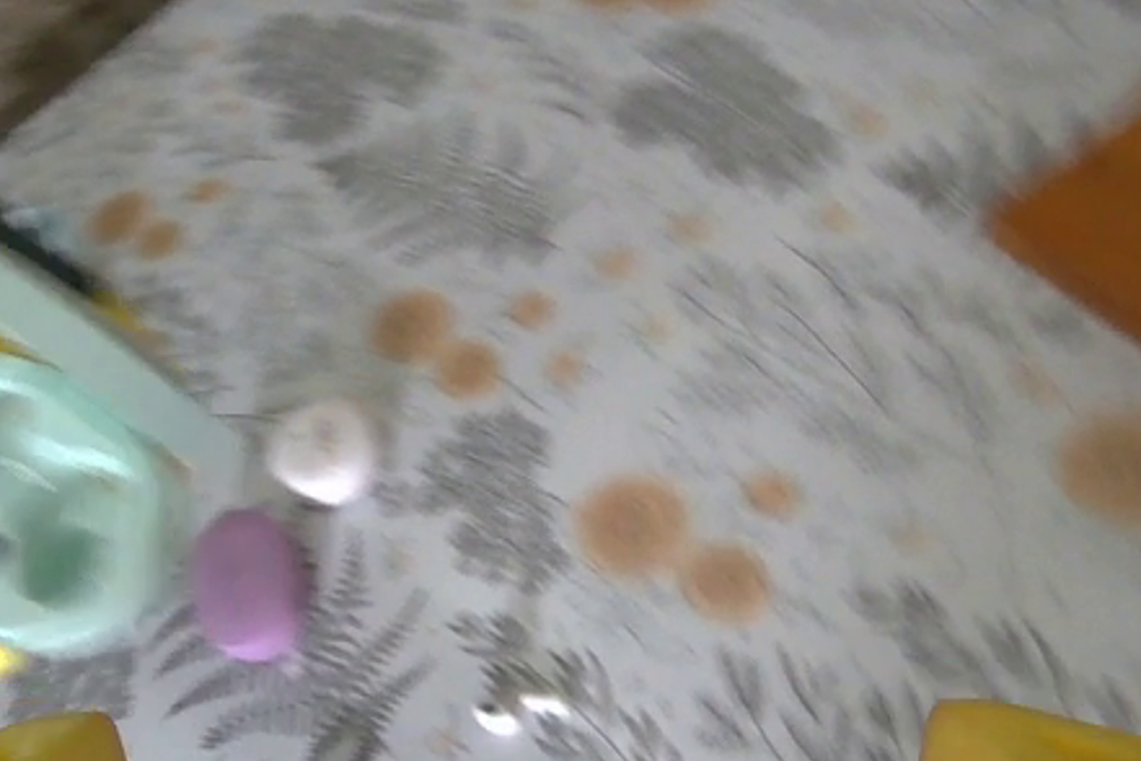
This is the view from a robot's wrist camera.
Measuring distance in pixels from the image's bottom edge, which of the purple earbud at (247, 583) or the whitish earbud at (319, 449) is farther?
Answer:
The whitish earbud
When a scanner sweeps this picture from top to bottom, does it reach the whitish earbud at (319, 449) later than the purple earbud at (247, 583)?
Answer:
No
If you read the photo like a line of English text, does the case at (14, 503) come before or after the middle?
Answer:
Before
